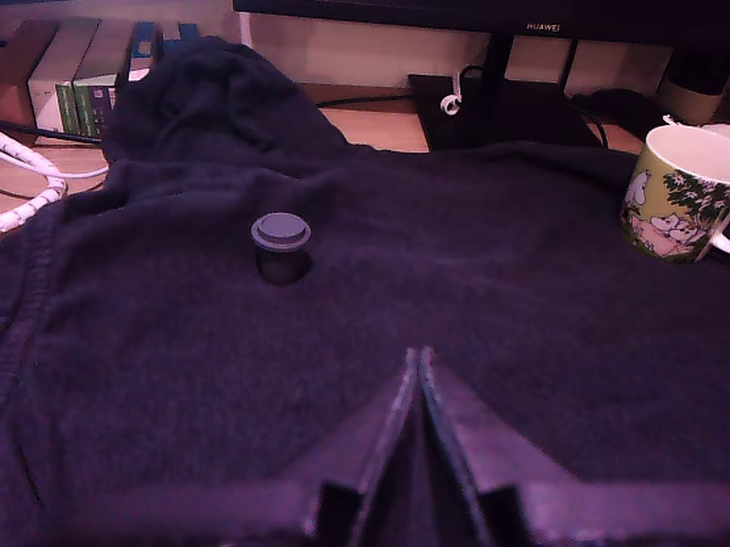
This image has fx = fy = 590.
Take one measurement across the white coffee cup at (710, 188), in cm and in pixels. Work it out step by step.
Physical size ≈ 10.2 cm
Edge pixels: (685, 260), (728, 137)
Size in pixels = √((728 − 685)² + (260 − 137)²) = 130 px
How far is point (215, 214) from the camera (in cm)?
39.0
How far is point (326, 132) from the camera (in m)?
0.512
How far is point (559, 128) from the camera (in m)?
0.614
